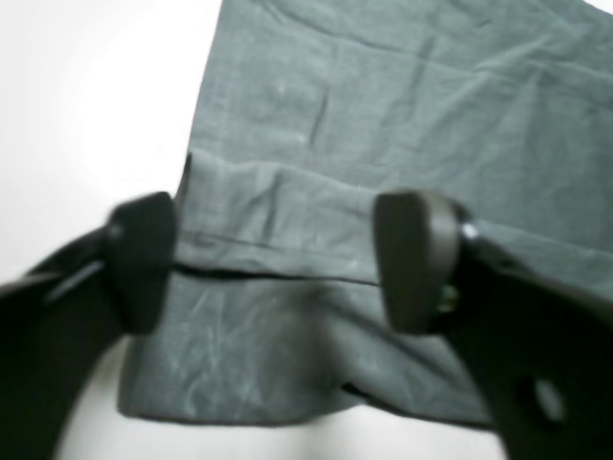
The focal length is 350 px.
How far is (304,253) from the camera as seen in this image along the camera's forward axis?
17.2 centimetres

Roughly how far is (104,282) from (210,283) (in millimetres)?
88

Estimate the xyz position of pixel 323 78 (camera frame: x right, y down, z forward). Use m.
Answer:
(0.009, -0.084, 0.194)

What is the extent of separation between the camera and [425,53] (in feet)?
0.692

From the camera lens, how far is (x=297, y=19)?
0.645 feet

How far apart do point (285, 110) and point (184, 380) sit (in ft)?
0.464

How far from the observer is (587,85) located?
0.232m

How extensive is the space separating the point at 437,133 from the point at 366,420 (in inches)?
6.16

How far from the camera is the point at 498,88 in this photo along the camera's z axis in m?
0.217

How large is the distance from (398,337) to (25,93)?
0.219 meters

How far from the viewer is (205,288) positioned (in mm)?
158

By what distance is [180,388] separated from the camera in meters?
0.147

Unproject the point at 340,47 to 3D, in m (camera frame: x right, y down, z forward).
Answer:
(0.019, -0.104, 0.200)

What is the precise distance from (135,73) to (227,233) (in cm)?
9.7

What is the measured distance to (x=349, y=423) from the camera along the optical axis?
16.2 centimetres

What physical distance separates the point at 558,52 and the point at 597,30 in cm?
3.9

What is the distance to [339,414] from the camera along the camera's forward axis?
0.531 ft

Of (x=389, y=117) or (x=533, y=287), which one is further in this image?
(x=389, y=117)

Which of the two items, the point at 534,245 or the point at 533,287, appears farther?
the point at 534,245

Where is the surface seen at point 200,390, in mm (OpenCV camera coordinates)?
(-47, 71, 149)

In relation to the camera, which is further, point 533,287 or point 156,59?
point 156,59
